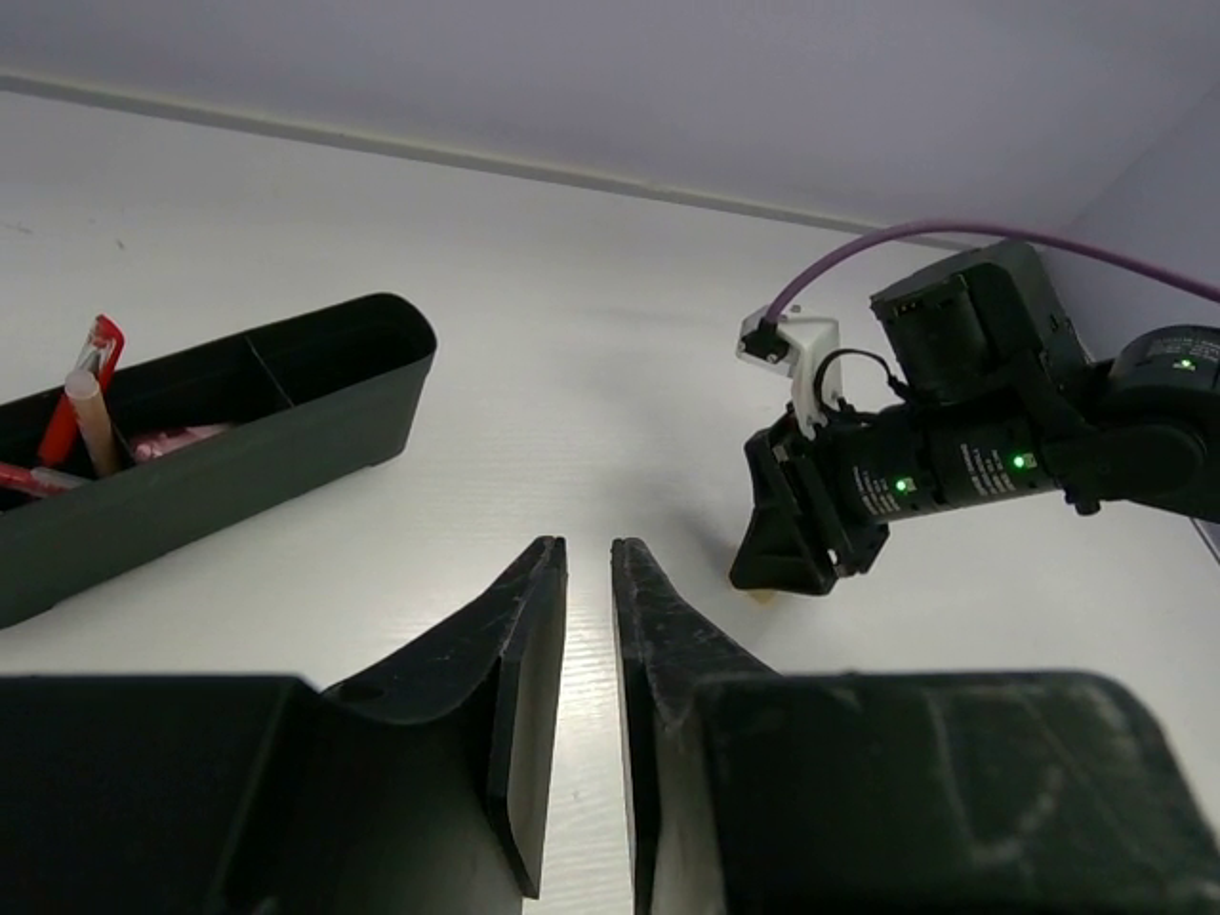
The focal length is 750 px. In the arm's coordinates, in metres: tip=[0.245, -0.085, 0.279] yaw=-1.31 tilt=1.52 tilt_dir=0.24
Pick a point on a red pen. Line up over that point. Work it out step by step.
Red pen: at (100, 357)
Going straight down, the gripper lands at: (420, 813)
Offset right in the image ≈ -0.168 m
Offset up in the image ≈ 0.143 m
Image right, in the arm's axes = (cos(yaw), sin(yaw)) = (cos(-1.31), sin(-1.31)) = (0.258, -0.966)
Image up, in the arm's axes = (-sin(yaw), cos(yaw)) = (0.966, 0.258)
Move = offset right · image right + offset up · image up = -0.168 · (0.258, -0.966) + 0.143 · (0.966, 0.258) = (0.095, 0.199) m
Target = tip + move = (0.245, -0.085) + (0.095, 0.199) = (0.340, 0.114) m
Distance to move = √(0.095² + 0.199²) = 0.221 m
Lined up already (within 0.02 m)? 0.221 ≥ 0.02, so no
